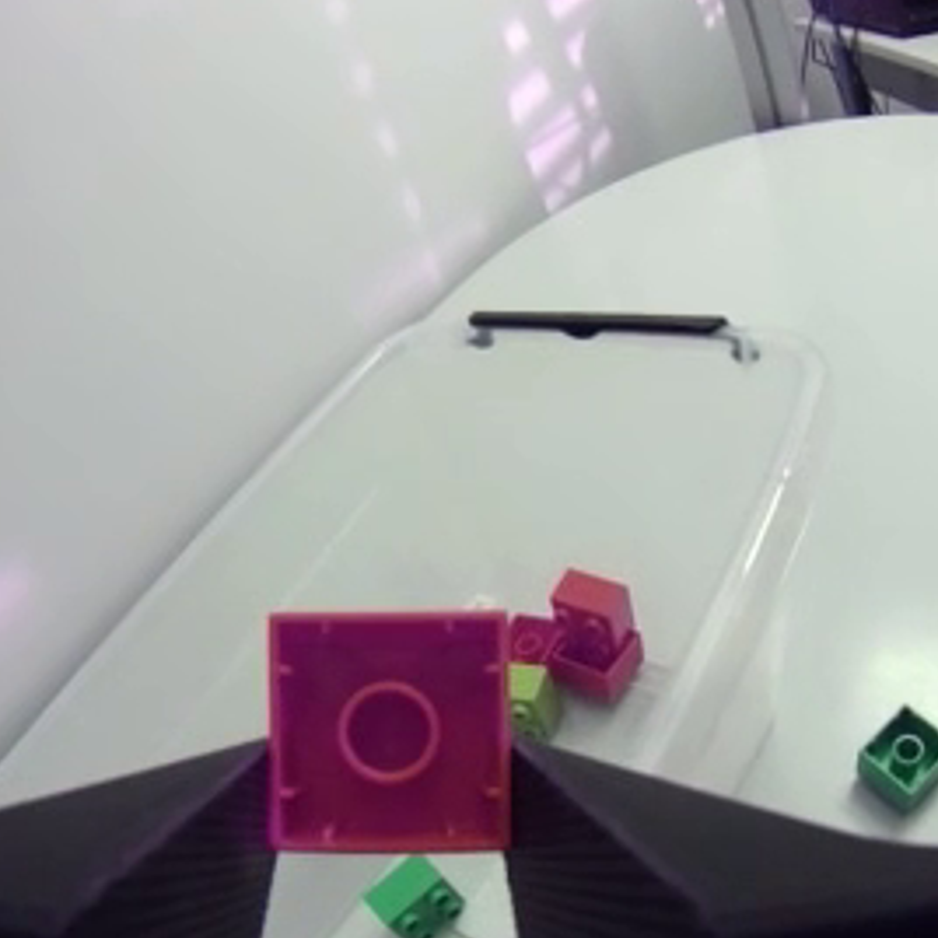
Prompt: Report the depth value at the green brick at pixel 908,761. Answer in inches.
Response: 10.6 inches

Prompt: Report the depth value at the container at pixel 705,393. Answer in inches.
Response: 10.0 inches

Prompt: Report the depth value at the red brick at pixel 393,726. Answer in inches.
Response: 4.0 inches

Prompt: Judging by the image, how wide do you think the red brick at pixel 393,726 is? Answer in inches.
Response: 1.2 inches

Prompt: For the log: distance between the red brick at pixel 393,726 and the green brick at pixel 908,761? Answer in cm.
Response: 27.9 centimetres

